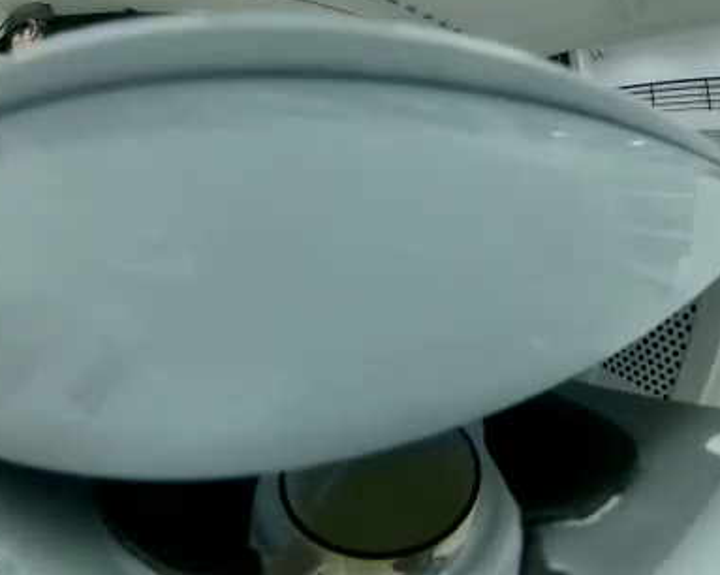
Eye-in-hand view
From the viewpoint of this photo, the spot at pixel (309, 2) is 154.0 centimeters away.
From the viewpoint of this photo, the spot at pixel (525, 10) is 160.3 centimeters away.
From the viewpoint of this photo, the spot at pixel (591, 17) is 144.0 centimeters away.
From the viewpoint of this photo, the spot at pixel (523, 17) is 170.6 centimeters away.
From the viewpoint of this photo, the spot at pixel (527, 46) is 214.2 centimeters away.
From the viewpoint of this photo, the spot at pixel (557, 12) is 151.0 centimeters away.
